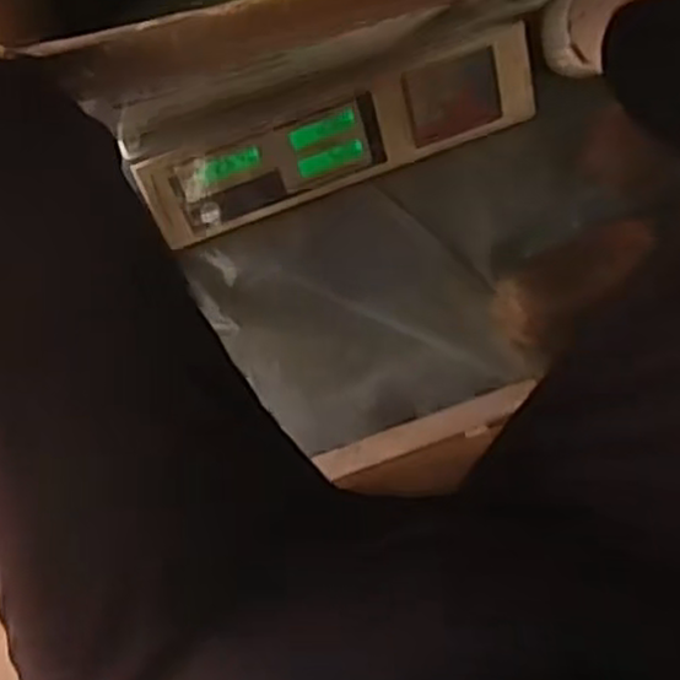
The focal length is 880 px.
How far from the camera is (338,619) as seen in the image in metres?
0.466

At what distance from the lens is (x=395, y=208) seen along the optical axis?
786 millimetres

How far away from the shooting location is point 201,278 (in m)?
0.764

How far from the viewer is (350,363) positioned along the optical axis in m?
0.793

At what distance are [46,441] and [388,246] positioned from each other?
0.449m

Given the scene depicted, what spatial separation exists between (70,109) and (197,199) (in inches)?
12.60

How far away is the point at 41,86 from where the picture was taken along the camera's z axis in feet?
1.281

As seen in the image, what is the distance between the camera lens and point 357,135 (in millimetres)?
730

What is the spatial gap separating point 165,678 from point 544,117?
0.534 metres

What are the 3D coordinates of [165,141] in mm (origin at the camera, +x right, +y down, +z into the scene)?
(-138, -157, 667)

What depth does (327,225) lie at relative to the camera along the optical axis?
784 millimetres

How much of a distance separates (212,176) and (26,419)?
368mm

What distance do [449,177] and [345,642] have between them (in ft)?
1.439

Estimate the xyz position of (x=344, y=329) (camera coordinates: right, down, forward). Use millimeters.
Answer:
(0, -14, 793)

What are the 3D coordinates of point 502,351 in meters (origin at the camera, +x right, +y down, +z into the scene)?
(0.133, 0.003, 0.785)

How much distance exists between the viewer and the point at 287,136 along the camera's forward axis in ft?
2.327

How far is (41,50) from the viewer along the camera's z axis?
15.21 inches
